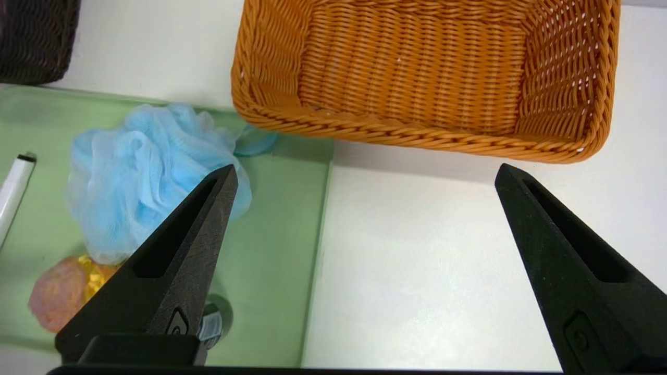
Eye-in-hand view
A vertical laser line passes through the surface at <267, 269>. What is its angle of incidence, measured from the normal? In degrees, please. 0°.
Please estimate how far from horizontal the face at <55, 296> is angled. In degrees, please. 7°.
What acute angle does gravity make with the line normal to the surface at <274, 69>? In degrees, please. 71°.
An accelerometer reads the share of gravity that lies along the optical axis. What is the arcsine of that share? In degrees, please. 81°.
